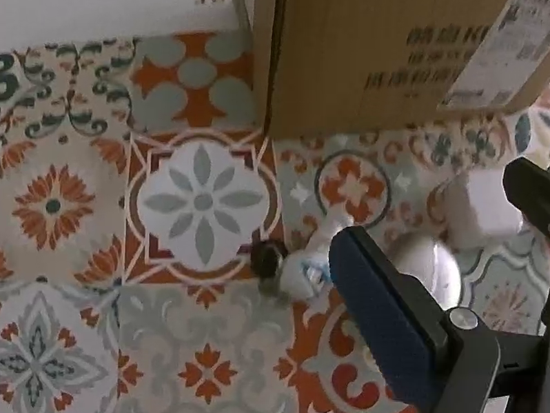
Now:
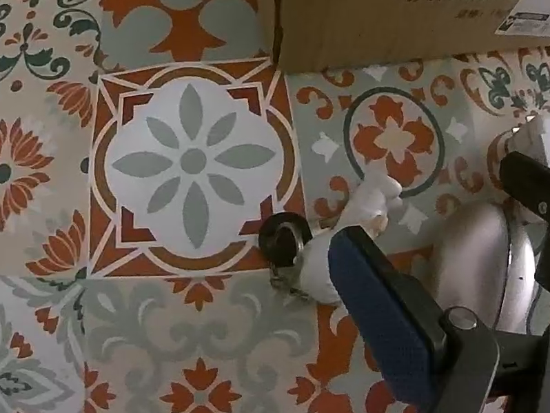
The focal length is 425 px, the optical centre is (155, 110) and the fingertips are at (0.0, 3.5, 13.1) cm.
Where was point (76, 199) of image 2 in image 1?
[114, 227]
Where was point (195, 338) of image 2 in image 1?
[204, 329]
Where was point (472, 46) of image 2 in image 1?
[419, 118]
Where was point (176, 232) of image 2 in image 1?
[190, 252]
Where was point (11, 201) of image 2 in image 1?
[61, 227]
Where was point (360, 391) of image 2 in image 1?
[327, 370]
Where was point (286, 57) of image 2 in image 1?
[273, 128]
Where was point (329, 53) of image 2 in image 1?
[306, 125]
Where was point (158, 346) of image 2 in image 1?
[176, 335]
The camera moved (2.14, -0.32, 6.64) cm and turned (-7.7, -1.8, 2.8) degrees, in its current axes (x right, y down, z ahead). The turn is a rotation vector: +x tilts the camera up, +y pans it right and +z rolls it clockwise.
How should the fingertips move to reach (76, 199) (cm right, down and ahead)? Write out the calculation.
Match in image 1: (114, 227)
Lens distortion: small
With the camera's turn undone = (114, 227) rotated by (7.7, 1.8, -2.8) degrees = (133, 169)
Parallax in x = 133 - 76 = 57 px
Pixels from centre = 133 - 155 = -22 px
Depth = (focal length * move right - pixels from centre * move ahead) / parallax = (425 * 2.14 - (-22) * 6.64) / 57 = (909.5 - (-146.08)) / 57 = 1055.58 / 57 = 18.5 cm
Right of the camera: about -3.6 cm
Down from the camera: about 4.0 cm
Offset = (right, down, depth) - fingertips = (-3.6, 4.0, 18.5) - (0.0, 3.5, 13.1) = (-3.6, 0.5, 5.4) cm
Between the fingers? no
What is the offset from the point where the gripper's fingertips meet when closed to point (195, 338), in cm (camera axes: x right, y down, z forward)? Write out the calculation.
Match in image 1: (204, 329)
Lens distortion: large, but it has little effect on this depth
With the camera's turn undone = (204, 329) rotated by (7.7, 1.8, -2.8) degrees = (223, 259)
Parallax in y = 259 - 338 = -79 px
Pixels from centre = 259 - 110 = 149 px
Depth = (focal length * move down - pixels from centre * move ahead) / parallax = (425 * (-0.32) - 149 * 6.64) / (-79) = (-136 - 989.36) / (-79) = -1125.36 / (-79) = 14.2 cm
Right of the camera: about 1.5 cm
Down from the camera: about 8.5 cm
Offset = (right, down, depth) - fingertips = (1.5, 8.5, 14.2) - (0.0, 3.5, 13.1) = (1.5, 5.0, 1.1) cm
Between the fingers? no
